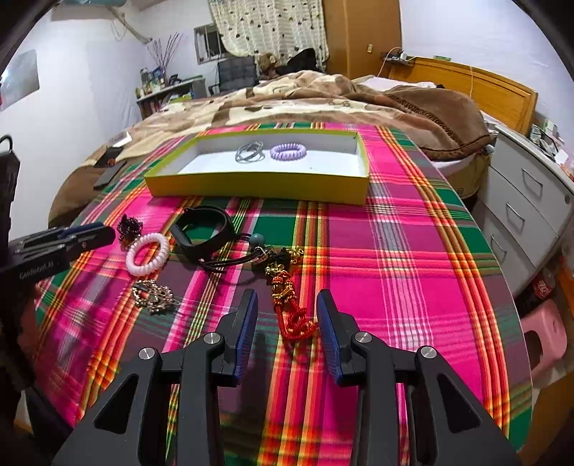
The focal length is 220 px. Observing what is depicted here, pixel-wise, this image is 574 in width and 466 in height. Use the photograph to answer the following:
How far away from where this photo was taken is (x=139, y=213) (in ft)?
0.81

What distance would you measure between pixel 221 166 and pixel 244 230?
15.6 centimetres

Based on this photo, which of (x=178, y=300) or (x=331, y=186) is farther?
(x=331, y=186)

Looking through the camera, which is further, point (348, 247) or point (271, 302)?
point (348, 247)

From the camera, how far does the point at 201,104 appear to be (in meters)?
1.21

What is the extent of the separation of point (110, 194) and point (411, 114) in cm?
102.4

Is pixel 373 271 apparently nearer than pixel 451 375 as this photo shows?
No

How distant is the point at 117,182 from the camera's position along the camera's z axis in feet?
1.11

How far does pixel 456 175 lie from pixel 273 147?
66.1 centimetres

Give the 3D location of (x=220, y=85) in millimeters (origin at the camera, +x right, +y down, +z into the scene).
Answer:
(-756, -1801, 2027)

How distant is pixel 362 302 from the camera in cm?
14.2

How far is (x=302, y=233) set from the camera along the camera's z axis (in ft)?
0.64

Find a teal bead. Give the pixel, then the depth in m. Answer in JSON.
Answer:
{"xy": [257, 239], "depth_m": 0.178}

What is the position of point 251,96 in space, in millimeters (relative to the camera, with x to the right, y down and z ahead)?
(-202, -863, 1106)

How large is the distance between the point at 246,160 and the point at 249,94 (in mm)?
1110

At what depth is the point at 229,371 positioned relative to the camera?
6.2 centimetres

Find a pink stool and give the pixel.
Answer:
(545,337)

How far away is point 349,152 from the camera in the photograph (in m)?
0.31

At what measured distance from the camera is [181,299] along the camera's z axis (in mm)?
153

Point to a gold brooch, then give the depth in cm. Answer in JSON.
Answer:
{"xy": [154, 292], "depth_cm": 15.5}

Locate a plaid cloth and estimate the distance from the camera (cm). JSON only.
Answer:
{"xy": [394, 251], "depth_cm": 17.1}

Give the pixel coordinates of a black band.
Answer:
(202,233)
